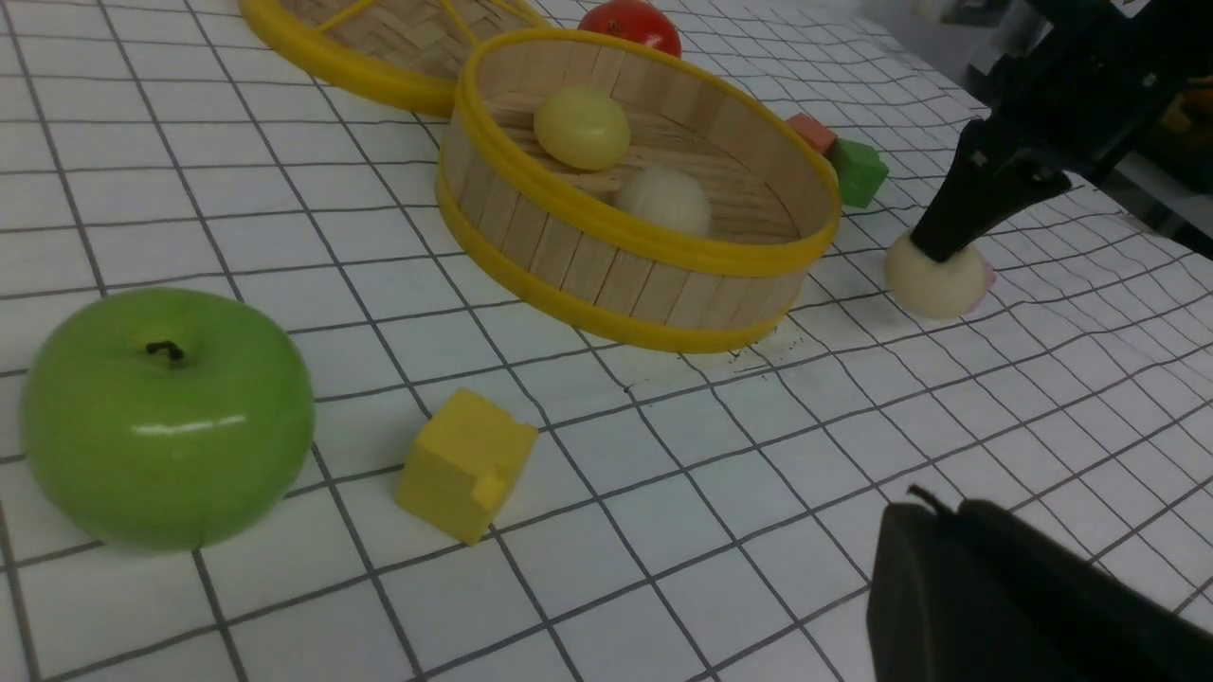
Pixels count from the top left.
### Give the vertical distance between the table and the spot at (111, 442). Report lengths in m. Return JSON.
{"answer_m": 0.057}

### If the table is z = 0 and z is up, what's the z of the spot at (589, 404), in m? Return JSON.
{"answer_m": 0.000}

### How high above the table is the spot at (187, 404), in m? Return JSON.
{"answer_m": 0.064}

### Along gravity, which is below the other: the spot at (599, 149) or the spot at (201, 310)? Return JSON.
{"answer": "spot at (599, 149)"}

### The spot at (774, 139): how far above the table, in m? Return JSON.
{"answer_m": 0.051}

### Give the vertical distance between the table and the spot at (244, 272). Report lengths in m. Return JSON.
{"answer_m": 0.000}

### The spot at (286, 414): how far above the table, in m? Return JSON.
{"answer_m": 0.055}

